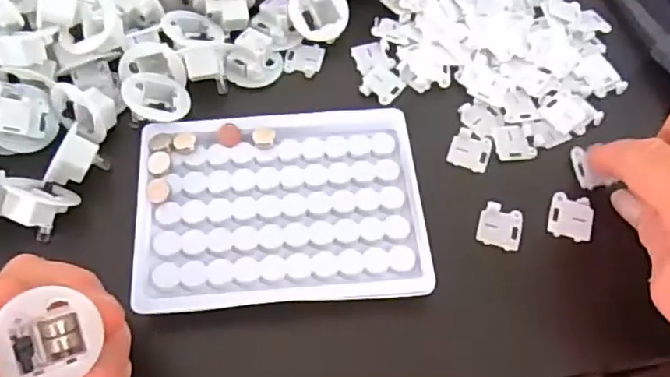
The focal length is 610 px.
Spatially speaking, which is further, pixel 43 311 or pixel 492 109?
pixel 492 109

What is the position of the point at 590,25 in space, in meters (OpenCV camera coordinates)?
(0.149, -0.095, 0.355)

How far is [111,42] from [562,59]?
240 mm

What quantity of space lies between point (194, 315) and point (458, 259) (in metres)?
0.12

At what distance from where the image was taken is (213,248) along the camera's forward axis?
27.4 centimetres

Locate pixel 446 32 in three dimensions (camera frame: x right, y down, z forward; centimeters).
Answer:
(6.2, -8.7, 33.7)

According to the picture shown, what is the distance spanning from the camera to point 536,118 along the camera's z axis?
32.2 cm

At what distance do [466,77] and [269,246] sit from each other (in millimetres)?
144

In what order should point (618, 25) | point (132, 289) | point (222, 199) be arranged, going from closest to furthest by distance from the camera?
point (132, 289)
point (222, 199)
point (618, 25)

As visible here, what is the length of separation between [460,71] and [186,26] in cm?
15.1

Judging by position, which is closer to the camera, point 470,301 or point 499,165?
point 470,301

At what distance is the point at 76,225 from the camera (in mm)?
295

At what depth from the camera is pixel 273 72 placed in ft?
1.09

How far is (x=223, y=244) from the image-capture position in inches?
10.84

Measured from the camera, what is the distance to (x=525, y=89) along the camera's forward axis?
329 mm

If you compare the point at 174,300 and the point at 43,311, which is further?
the point at 174,300

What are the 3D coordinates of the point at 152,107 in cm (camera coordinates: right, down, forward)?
(-8.9, -4.0, 29.7)

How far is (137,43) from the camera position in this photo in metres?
0.31

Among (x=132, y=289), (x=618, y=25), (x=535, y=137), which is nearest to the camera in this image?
(x=132, y=289)

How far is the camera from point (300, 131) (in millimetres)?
305

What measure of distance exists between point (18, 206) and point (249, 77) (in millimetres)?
129

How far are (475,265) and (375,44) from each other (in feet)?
0.46

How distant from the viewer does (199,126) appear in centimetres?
30.2
